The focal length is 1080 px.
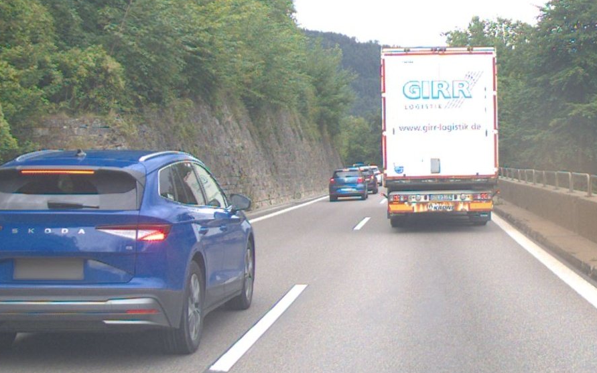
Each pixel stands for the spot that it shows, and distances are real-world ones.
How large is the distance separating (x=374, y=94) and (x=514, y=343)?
1457 cm

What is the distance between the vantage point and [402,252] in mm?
19008

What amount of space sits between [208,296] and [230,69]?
26.7 metres

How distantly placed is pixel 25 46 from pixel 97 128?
7.70 ft

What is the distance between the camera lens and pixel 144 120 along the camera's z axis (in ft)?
92.9

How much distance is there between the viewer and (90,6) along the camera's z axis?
27.3 m

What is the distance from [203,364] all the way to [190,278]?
2.11ft

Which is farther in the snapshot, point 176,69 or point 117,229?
point 176,69

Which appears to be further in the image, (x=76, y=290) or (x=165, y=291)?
(x=165, y=291)

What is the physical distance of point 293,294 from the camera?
13.0 m

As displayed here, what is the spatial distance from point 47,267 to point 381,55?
16.1 meters

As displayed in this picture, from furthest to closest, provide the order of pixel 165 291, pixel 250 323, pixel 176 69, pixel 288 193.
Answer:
pixel 288 193 > pixel 176 69 > pixel 250 323 > pixel 165 291

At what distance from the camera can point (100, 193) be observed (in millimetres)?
7402

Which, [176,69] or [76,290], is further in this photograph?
[176,69]

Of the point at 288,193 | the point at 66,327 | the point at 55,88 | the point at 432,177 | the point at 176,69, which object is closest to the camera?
the point at 66,327

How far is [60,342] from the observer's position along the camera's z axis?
720cm

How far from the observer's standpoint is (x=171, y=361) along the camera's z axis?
25.8ft

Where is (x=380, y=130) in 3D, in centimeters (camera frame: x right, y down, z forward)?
(176, -115, 2309)

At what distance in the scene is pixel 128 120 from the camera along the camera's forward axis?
88.6 feet

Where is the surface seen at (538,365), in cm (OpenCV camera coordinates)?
(181, 130, 808)

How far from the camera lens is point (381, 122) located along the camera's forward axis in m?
22.9

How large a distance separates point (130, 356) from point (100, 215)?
1045 mm

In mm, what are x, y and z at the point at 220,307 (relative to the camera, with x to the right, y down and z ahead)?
(-699, 1045, 9984)
